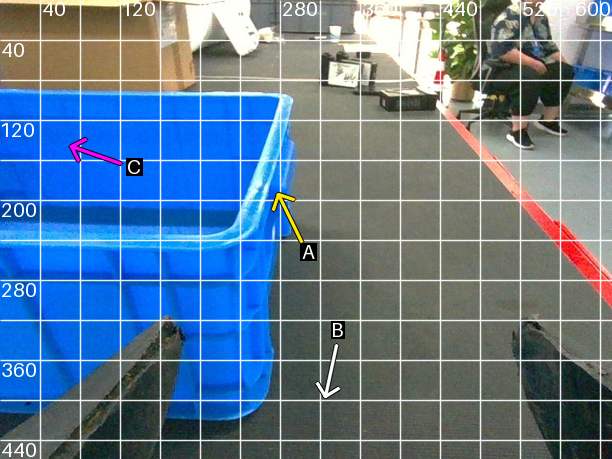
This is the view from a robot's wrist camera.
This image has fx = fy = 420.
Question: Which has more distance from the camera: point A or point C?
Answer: Point C.

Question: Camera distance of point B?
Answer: 0.336 metres.

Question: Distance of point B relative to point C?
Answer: 0.441 metres.

